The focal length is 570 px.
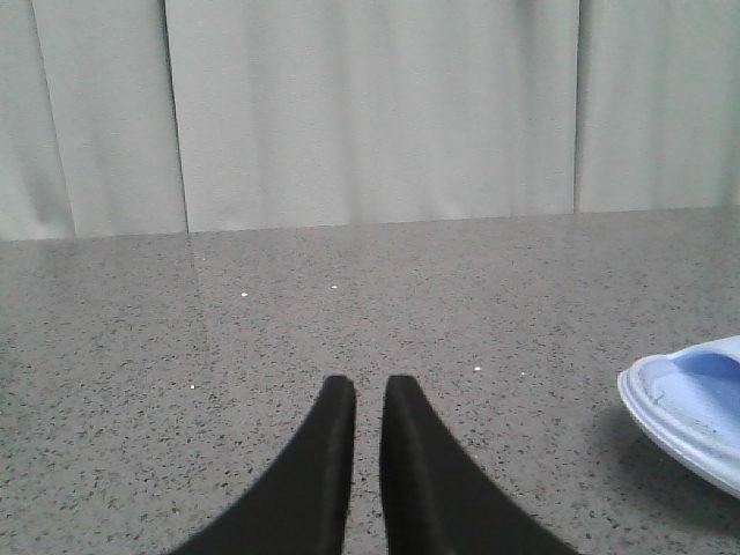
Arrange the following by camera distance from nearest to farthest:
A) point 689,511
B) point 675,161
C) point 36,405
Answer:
point 689,511 < point 36,405 < point 675,161

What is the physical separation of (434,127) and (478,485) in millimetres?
569

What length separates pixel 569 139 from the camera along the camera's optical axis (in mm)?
626

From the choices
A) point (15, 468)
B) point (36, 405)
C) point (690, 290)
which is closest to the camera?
point (15, 468)

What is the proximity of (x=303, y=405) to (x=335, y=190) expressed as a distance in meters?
0.35

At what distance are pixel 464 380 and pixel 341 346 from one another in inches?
3.35

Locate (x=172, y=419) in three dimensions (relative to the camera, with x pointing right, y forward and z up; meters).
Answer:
(-0.103, 0.300, -0.086)

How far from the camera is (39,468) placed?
10.47 inches

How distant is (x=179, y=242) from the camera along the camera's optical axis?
0.59 meters

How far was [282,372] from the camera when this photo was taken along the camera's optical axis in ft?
1.11

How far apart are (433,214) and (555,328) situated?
0.29m

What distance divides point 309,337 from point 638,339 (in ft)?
0.69

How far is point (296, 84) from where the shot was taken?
1.908 ft

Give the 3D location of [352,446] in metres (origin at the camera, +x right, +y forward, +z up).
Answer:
(-0.003, 0.092, -0.031)

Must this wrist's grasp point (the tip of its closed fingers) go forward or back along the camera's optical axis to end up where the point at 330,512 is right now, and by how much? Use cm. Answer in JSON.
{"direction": "back", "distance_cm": 4.8}

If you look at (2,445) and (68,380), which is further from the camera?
(68,380)

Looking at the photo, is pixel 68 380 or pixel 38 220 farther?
pixel 38 220

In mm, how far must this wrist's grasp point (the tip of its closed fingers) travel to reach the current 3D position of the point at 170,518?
161

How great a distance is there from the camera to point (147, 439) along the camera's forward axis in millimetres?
284

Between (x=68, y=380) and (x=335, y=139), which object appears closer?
(x=68, y=380)

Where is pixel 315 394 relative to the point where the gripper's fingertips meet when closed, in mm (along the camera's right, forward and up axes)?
(-30, 199, -44)

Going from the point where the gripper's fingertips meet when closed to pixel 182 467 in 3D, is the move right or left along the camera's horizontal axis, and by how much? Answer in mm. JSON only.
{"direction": "left", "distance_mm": 86}

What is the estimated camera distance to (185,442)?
0.920 ft

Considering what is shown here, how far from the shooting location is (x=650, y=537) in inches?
8.54

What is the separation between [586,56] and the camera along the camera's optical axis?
1.983 feet

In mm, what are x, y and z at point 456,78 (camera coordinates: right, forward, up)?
(89, 598, 185)

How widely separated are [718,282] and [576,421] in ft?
0.79
